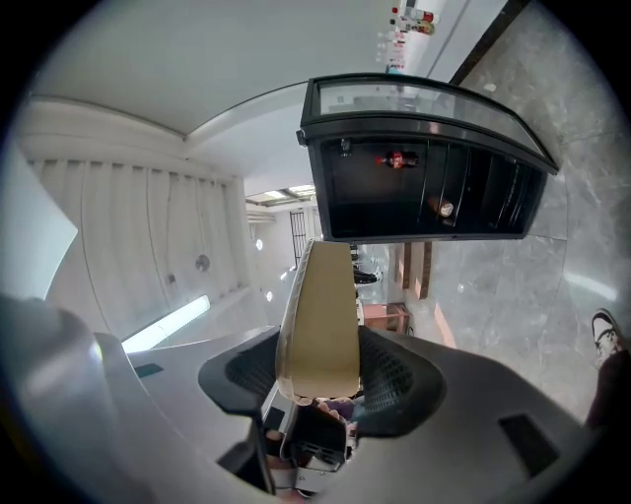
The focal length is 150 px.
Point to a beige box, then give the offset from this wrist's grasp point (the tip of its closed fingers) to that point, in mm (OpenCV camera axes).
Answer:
[320,316], offset (9, -12, -12)

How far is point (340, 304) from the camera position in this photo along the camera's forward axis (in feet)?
0.33

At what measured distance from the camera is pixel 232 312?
2.67 m

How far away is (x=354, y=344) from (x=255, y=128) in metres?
2.21

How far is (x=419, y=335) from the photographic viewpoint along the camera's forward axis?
1876 mm

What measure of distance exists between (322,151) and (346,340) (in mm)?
548

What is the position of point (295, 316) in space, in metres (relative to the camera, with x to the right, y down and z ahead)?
(-0.015, 0.041, 0.093)

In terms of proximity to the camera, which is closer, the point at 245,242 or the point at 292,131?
the point at 292,131

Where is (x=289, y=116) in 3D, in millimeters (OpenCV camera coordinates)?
(-324, -1545, 1313)

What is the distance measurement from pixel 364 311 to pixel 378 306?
11.99 inches

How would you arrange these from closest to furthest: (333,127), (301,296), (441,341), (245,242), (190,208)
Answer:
(301,296)
(333,127)
(441,341)
(190,208)
(245,242)

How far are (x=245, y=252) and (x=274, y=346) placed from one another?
3263 mm

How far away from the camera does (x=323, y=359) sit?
3.08 inches

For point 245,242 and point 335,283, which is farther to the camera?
point 245,242

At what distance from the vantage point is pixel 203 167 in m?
1.97

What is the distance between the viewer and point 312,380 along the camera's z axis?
0.07 m

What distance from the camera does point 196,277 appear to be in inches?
81.53

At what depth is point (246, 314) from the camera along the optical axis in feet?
10.18
